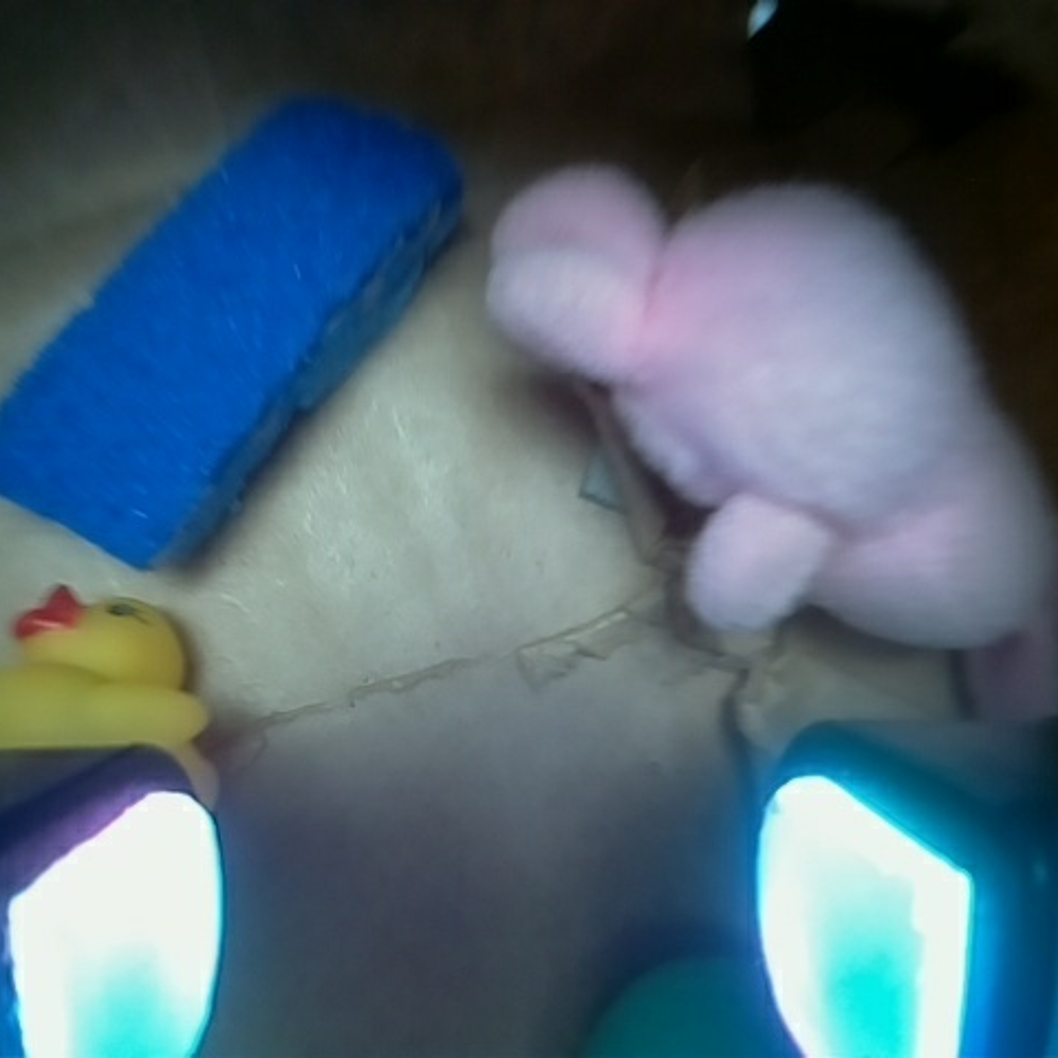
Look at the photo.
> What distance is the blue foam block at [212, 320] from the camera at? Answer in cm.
Roughly 9.3 cm from the viewpoint.
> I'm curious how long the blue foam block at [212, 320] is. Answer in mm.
I'd say 69 mm.
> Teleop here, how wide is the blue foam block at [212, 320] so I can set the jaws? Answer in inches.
1.2 in, roughly.
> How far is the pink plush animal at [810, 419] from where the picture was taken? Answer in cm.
I'd say 7.3 cm.
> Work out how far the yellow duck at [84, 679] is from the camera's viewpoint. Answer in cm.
8.3 cm from the camera.
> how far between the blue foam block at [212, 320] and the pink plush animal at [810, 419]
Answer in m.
About 0.072 m, straight-line.
